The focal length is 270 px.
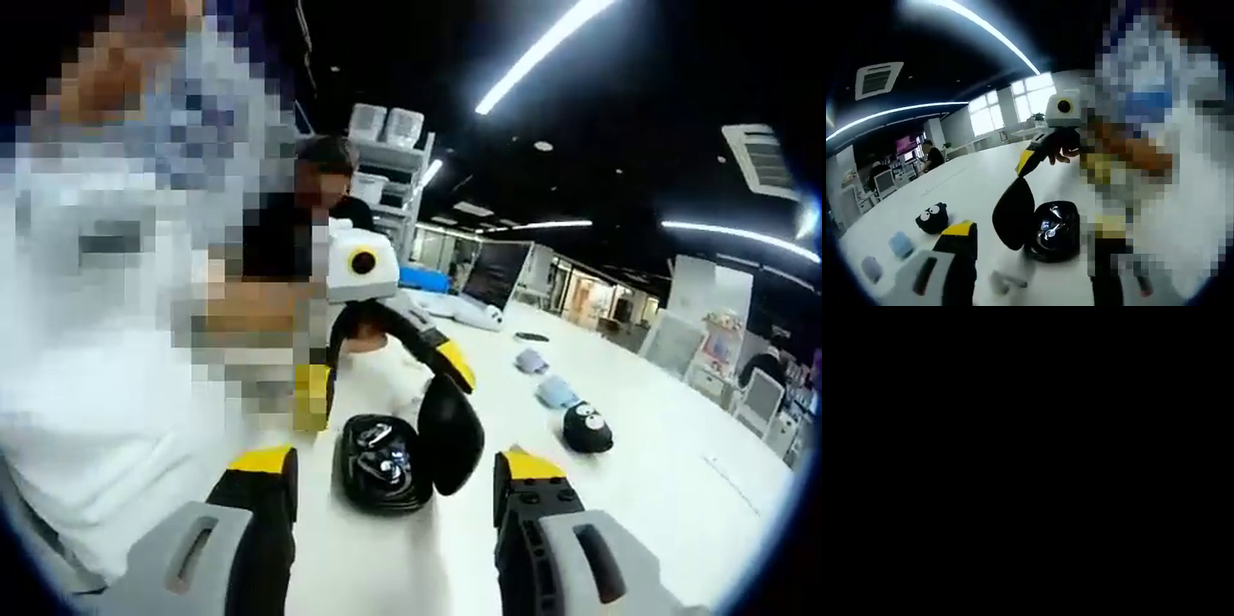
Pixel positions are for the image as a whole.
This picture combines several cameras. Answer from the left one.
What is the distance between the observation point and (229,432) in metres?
0.163

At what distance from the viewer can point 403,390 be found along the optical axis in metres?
0.290

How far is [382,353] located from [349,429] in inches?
8.27

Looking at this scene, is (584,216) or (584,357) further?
(584,216)

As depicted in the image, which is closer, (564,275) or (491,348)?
(491,348)

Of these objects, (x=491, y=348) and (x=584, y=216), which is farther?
(x=584, y=216)

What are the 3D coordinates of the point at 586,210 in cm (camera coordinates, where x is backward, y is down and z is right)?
(-338.4, -186.5, 304.6)

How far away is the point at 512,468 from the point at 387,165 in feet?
9.036

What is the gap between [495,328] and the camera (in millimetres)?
659

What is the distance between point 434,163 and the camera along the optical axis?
379.6cm

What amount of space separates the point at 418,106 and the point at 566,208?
2.946m

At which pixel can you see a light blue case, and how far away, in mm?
[555, 391], 303 mm

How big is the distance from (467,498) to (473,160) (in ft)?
13.798

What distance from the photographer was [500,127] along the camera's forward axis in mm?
2309

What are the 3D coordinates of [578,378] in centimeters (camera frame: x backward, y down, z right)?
(-43.2, 10.2, 34.2)

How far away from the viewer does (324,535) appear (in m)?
0.108

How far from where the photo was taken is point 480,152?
9.930 ft

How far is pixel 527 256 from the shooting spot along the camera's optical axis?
0.675 meters
